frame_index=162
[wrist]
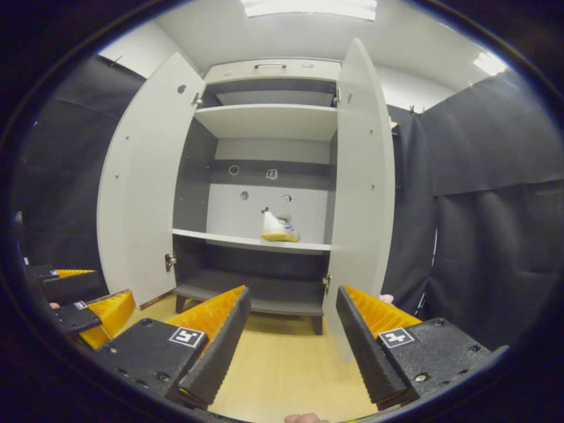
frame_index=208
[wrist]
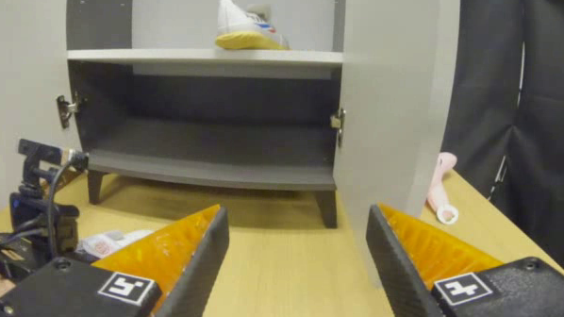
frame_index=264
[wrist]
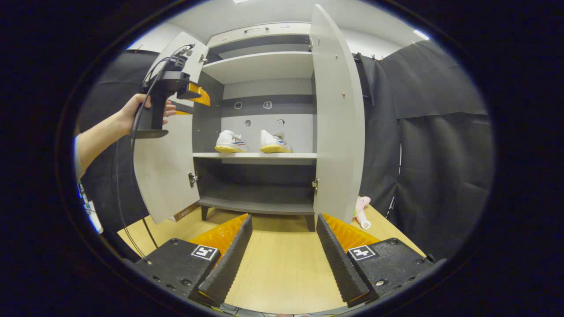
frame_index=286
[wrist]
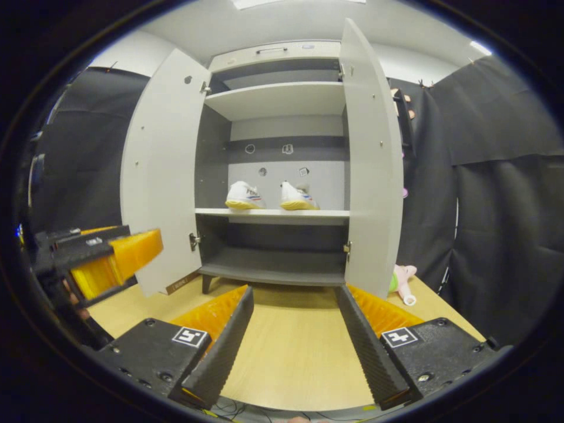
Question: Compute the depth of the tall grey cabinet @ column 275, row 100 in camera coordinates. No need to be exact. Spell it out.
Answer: Five hundred sixty-five millimetres

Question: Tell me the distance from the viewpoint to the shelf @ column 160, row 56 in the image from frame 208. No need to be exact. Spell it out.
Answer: Three hundred eighty-seven millimetres

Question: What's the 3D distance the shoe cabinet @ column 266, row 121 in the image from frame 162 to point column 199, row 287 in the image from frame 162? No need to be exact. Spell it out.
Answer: Six hundred sixty-four millimetres

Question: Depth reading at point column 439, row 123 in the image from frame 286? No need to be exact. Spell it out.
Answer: Seven hundred thirty-two millimetres

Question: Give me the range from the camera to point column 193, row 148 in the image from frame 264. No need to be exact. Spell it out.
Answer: Four hundred seventy-six millimetres

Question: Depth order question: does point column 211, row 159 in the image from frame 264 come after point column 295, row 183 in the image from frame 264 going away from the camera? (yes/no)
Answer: No

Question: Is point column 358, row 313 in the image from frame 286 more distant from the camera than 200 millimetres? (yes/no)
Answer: No

